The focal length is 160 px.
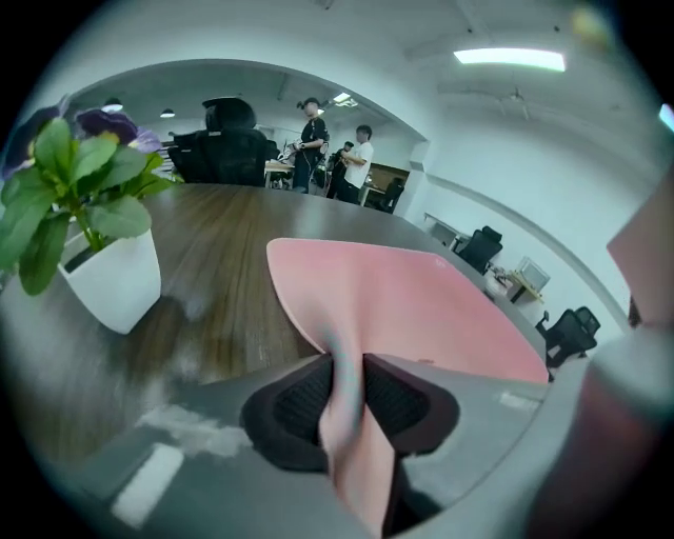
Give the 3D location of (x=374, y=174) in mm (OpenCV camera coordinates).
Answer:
(886, -2623, 3781)

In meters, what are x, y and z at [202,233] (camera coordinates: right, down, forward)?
(-0.205, -0.059, 0.188)

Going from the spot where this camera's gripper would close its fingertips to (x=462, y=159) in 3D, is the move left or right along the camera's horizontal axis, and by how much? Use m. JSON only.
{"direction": "right", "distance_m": 2.061}

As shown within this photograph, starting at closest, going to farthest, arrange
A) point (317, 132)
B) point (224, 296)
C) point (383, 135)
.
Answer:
1. point (224, 296)
2. point (317, 132)
3. point (383, 135)

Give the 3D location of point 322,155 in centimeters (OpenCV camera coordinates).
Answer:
(-22.9, -148.2, 172.7)

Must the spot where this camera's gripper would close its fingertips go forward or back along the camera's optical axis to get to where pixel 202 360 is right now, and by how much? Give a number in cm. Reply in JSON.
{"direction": "back", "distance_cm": 3.0}

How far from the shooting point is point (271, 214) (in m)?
0.305

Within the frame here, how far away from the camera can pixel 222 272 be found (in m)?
0.145

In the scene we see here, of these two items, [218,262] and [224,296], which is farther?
[218,262]

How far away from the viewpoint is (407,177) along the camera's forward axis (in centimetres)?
299.3

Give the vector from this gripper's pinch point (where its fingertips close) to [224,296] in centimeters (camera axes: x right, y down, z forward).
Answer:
(-11.3, -3.2, 1.5)

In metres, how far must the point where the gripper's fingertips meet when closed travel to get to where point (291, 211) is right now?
0.335

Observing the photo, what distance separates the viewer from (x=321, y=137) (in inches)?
60.65

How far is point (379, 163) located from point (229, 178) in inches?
160.01

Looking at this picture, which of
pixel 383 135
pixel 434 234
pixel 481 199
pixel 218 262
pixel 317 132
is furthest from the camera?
pixel 383 135

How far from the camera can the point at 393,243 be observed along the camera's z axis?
37.7 cm

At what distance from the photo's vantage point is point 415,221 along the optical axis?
10.179 feet

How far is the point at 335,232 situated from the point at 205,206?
28.4 cm

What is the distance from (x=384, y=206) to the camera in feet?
10.408

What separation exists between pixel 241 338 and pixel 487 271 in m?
2.560

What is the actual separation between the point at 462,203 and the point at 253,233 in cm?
316.7

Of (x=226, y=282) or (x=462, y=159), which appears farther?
(x=462, y=159)

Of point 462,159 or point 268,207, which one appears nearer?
point 268,207

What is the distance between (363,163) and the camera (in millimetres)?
1894

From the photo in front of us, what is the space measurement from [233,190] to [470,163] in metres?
3.265

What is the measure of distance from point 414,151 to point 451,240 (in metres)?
1.937

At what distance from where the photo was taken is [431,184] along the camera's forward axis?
2.658m
